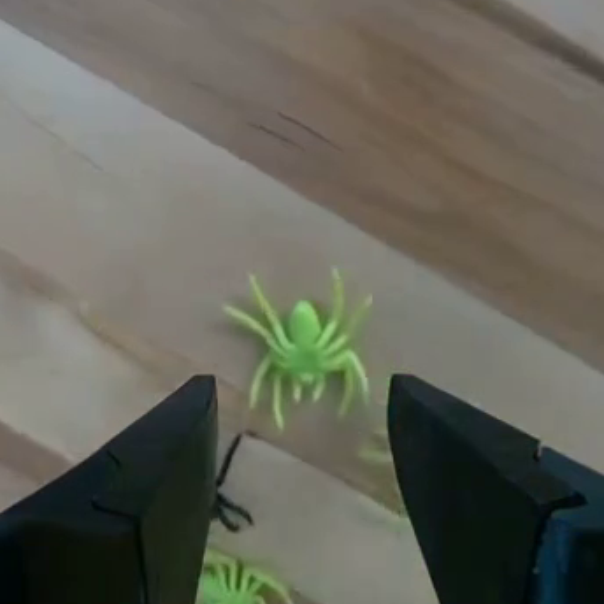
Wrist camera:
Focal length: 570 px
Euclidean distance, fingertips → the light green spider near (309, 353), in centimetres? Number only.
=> 1.3
